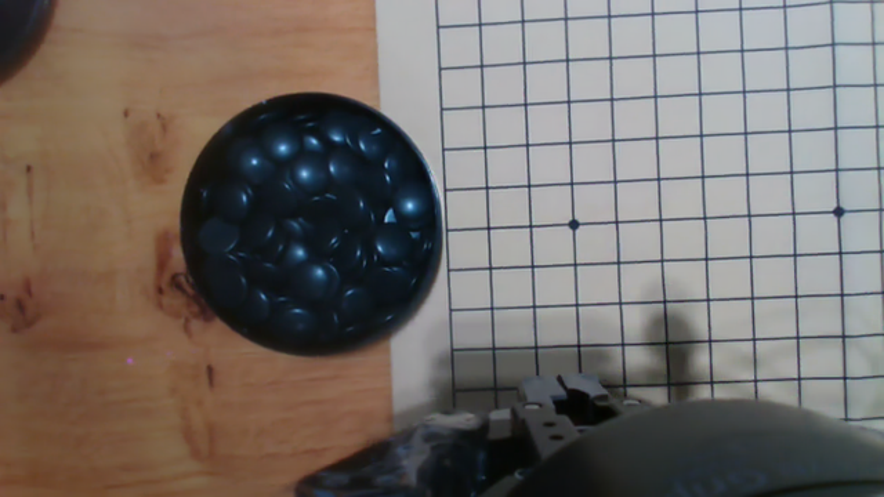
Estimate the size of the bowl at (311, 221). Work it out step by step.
True span ≈ 13.1 cm
Edge pixels: (311, 94), (311, 354)
Span in pixels = 354 − 94 = 260 px
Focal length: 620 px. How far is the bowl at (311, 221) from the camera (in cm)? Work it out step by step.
Depth = focal length × true span ÷ span in pixels = 620 × 13.1 ÷ 260 = 31.2 cm
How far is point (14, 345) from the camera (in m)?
0.364
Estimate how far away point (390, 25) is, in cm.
35.1
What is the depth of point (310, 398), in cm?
35.7
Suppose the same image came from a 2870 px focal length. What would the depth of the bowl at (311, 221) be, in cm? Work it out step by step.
Depth = focal length × true span ÷ span in pixels = 2870 × 13.1 ÷ 260 = 144.6 cm
